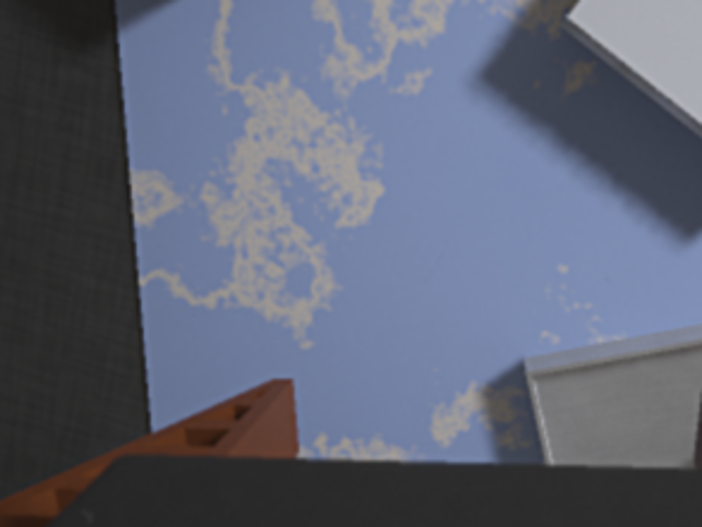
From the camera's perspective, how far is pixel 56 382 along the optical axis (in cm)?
31.8

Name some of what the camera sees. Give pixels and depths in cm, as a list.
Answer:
- tray (667, 386): 24.6 cm

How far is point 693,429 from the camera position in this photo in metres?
0.248

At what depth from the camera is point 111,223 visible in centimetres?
29.1

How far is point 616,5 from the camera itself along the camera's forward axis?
19.8cm

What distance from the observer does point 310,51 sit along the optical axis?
0.827 feet

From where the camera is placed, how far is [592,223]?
0.241m
